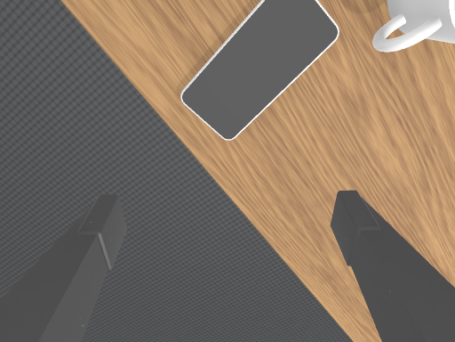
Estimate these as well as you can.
What's the lateral misalignment of the phone at pixel [259, 63] relative to the jaws? Tell me briefly. -> For the phone at pixel [259, 63]: 0.033 m right.
How far does pixel [282, 37] sit to either side of the jaws? Tell me briefly. -> It comes to 0.054 m right.
Should the end effector go left or right so it's aligned with pixel [376, 20]? Tell me briefly. -> From what I can see, right.
Which side of the fingers is pixel [429, 158] on, and how far over? Tell me briefly. -> 0.242 m right or so.
how far do the fingers have to go forward to get to the phone at pixel [259, 63]
Tell me briefly. -> Around 0.244 m forward.
